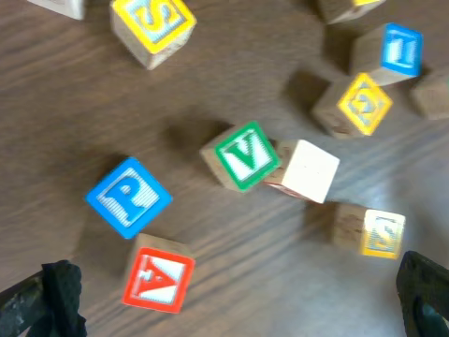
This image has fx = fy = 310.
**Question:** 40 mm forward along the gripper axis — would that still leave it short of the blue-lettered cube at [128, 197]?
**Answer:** yes

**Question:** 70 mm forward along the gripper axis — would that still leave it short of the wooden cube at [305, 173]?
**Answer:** yes

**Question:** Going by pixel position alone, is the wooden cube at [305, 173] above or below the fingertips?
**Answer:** above

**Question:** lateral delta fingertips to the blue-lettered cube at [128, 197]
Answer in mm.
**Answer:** left 50 mm

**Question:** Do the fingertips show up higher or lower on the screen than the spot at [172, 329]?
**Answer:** higher

